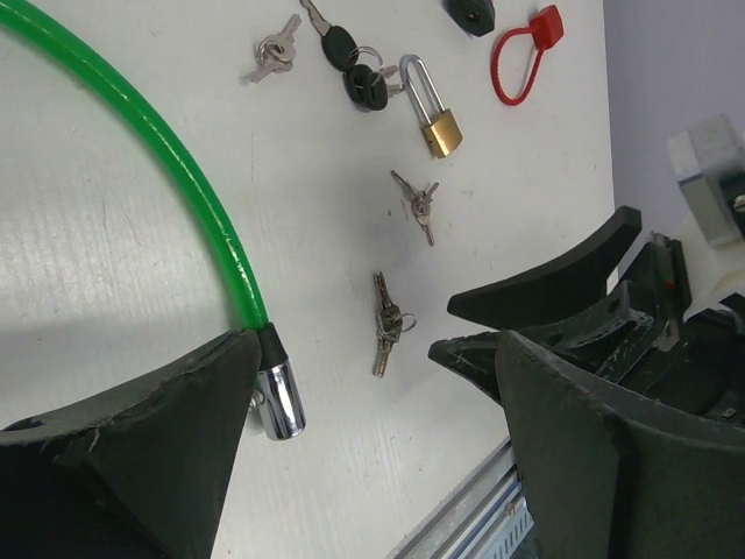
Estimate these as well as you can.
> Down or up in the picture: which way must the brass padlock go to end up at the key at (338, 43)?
Up
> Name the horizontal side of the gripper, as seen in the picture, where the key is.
Left
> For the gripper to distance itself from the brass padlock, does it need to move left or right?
Left
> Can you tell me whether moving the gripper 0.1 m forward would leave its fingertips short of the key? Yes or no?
Yes
